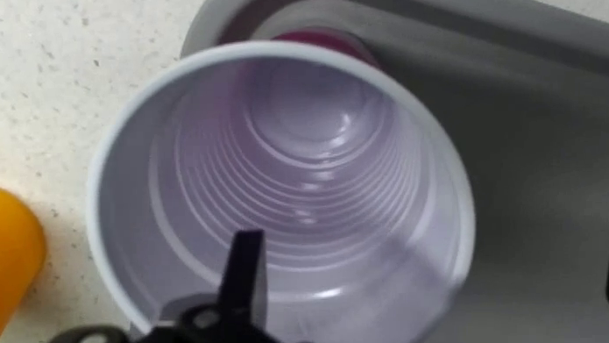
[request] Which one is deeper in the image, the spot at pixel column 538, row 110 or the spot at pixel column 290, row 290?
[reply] The spot at pixel column 538, row 110
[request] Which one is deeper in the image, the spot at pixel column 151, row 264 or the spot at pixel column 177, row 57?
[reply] The spot at pixel column 177, row 57
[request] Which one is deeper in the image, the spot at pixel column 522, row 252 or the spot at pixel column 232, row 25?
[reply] The spot at pixel column 522, row 252
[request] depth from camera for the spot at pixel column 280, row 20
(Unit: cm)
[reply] 24.5 cm
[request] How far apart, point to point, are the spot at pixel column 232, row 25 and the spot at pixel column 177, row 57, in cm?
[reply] 3.6 cm
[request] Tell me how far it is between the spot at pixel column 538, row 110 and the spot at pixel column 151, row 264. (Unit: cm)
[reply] 16.6 cm
